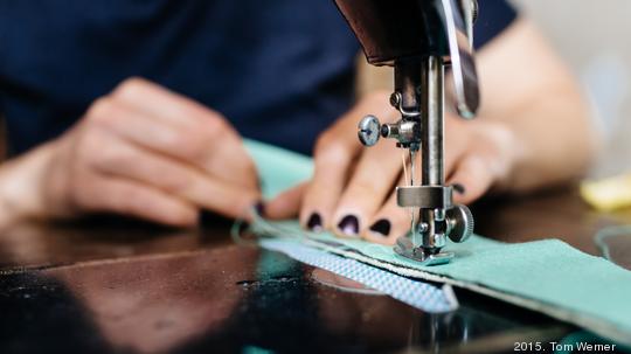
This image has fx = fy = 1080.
Input: Work out how far the sewing machine screw located at <459, 223> is from the camera's viewpoint. Round it.
Output: 33 centimeters
Input: Guess how far the presser foot located at <421, 252> is from the lens. Round it.
Output: 34 centimeters
